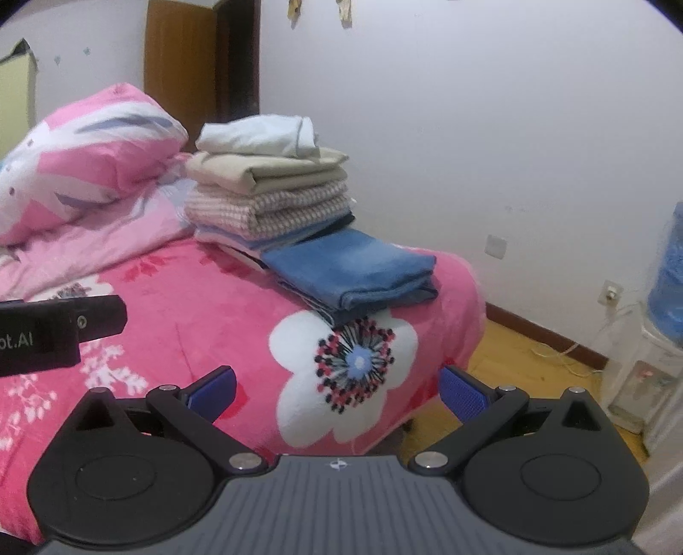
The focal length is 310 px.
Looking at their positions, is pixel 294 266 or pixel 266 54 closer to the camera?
pixel 294 266

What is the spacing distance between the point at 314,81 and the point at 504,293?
58.27 inches

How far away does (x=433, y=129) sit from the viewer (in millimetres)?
1176

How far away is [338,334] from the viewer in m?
0.408

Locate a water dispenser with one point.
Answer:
(652, 355)

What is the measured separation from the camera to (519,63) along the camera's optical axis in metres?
0.798

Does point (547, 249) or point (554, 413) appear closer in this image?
point (554, 413)

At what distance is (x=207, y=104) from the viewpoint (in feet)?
7.501

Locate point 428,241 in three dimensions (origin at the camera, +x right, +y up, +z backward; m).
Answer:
(0.405, 0.234, -1.403)

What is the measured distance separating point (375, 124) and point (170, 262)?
3.855ft

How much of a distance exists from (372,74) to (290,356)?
1432 mm

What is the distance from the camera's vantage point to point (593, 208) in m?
0.828

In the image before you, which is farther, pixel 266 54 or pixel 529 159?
pixel 266 54

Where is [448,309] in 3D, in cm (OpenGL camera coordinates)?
(18.3, -2.9, -51.6)

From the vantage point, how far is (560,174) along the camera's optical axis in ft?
2.886

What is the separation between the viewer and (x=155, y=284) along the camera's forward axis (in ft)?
1.733

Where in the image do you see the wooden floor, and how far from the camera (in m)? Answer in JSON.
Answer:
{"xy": [525, 370], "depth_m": 1.009}

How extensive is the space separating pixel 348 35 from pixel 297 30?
0.448m

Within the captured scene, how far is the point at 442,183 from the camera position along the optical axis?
4.102 feet
